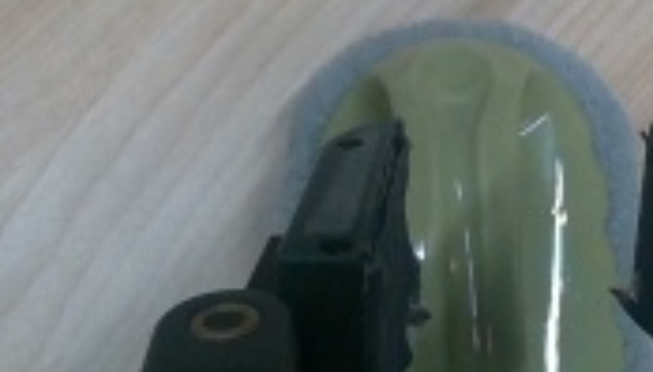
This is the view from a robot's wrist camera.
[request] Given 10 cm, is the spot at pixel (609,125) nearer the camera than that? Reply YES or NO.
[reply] NO
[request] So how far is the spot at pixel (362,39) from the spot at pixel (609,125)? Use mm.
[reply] 66 mm
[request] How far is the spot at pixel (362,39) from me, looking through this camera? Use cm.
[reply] 20.8 cm
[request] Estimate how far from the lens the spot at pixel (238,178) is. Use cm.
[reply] 20.7 cm
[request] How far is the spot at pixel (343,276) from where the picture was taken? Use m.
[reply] 0.077 m
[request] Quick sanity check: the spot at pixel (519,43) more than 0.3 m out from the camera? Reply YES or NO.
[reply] NO
